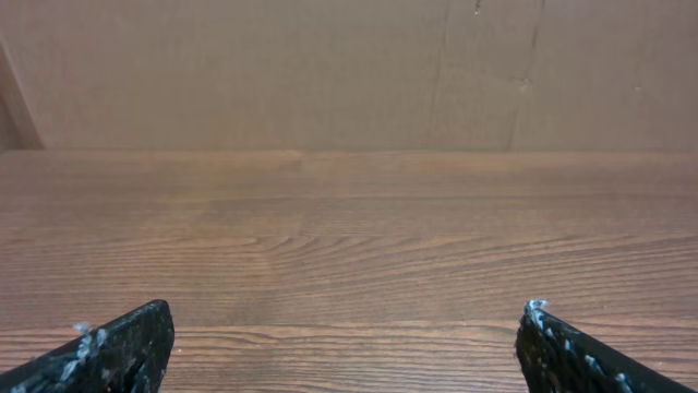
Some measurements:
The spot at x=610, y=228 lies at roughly 424 millimetres from the camera.
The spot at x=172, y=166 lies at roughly 551 millimetres from the camera.
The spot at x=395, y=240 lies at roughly 398 millimetres from the camera.
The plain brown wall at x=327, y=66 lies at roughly 550 millimetres from the camera.
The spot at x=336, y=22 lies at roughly 521 millimetres from the camera.
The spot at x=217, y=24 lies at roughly 515 millimetres from the camera.
